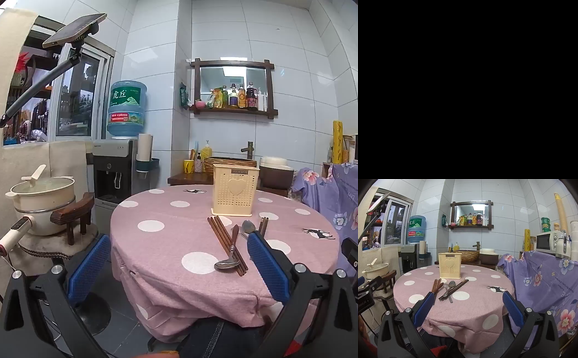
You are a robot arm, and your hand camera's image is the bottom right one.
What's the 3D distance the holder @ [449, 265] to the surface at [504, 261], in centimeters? ~66.6 centimeters
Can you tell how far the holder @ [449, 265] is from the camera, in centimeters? ~50.0 centimeters
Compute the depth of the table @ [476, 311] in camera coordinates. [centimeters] ~24.8 centimeters
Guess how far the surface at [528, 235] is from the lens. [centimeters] ~98.3 centimeters
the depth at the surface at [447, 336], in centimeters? ~19.8 centimeters
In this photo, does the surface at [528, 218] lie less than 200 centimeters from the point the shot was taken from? yep
